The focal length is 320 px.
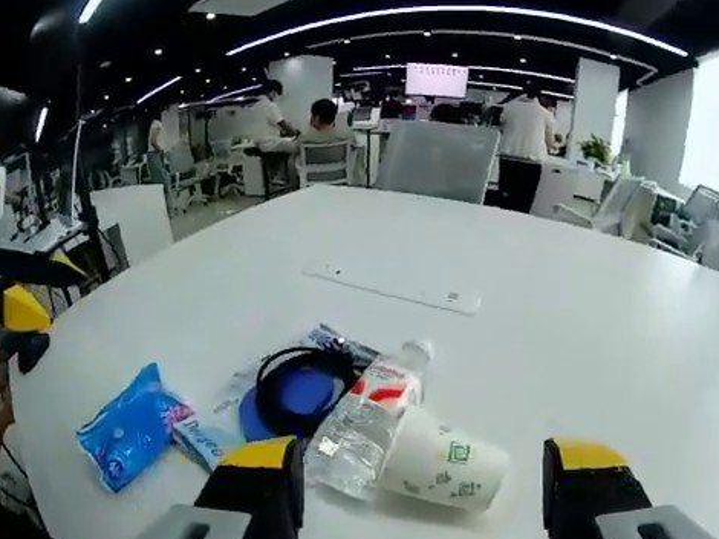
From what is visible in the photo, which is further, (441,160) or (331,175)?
(331,175)

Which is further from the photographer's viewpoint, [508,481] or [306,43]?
[306,43]

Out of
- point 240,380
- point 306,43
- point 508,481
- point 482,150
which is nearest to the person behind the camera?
point 508,481

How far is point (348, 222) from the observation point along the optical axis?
81.0 centimetres

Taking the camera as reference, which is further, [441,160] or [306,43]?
[306,43]

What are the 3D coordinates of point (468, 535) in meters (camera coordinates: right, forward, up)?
(0.075, 0.176, -0.203)

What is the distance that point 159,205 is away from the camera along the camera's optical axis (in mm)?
1932

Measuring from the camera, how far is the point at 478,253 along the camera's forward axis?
626 mm

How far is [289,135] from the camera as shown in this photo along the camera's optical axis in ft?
12.205

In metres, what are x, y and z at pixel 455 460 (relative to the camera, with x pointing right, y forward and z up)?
(0.061, 0.187, -0.130)

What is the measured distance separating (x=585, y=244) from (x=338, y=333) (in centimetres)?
67.6

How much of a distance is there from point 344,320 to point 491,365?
204 millimetres

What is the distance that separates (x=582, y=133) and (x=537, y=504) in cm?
549.9

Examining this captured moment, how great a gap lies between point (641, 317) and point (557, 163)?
261.4 cm

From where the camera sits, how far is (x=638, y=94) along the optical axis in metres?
3.214

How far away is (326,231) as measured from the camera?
2.474ft

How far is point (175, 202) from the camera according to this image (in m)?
4.229

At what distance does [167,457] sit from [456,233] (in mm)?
698

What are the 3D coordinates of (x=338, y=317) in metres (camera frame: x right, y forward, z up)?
(-0.029, 0.450, -0.067)

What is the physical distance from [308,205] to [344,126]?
227.3 cm

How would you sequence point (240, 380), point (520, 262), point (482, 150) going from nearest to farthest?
1. point (240, 380)
2. point (520, 262)
3. point (482, 150)

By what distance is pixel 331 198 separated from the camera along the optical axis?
3.403 ft

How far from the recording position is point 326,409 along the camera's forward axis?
0.938 ft
